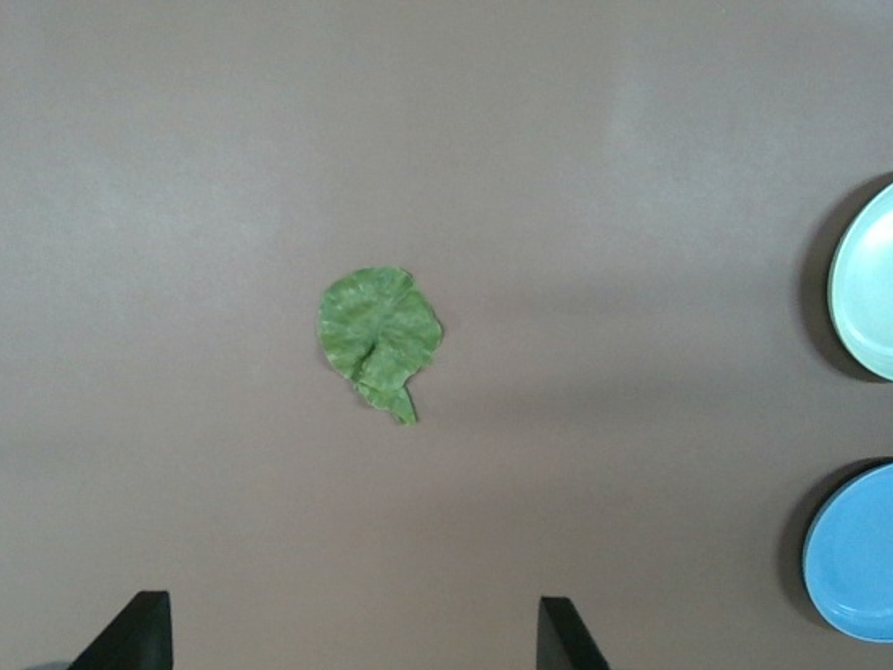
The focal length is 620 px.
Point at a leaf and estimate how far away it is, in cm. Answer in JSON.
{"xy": [381, 333], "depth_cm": 57.0}
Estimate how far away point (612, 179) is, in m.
0.56
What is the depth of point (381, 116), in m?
0.54
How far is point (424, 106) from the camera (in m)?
0.54
